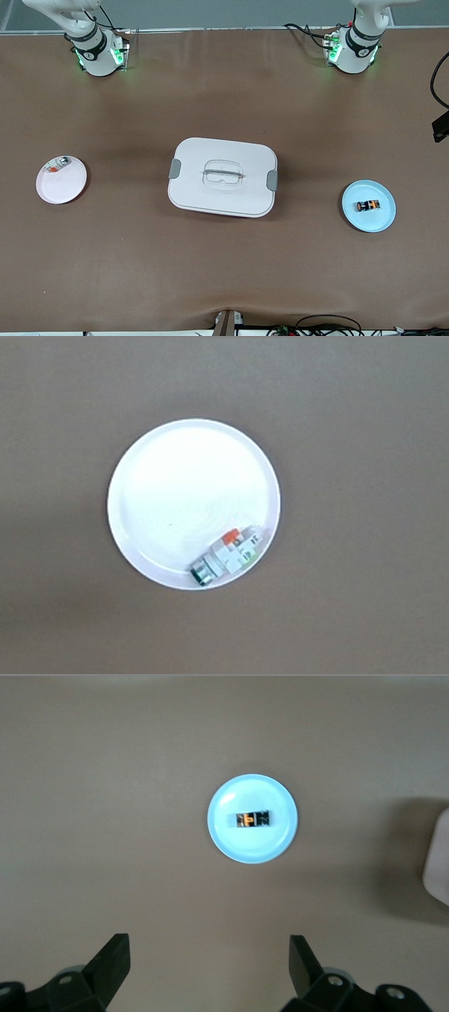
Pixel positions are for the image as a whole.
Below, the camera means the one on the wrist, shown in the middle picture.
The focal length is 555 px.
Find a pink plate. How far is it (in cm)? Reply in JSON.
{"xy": [179, 484], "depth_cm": 60.1}
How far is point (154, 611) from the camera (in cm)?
63.3
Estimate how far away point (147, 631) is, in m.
0.64
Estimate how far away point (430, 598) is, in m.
0.63
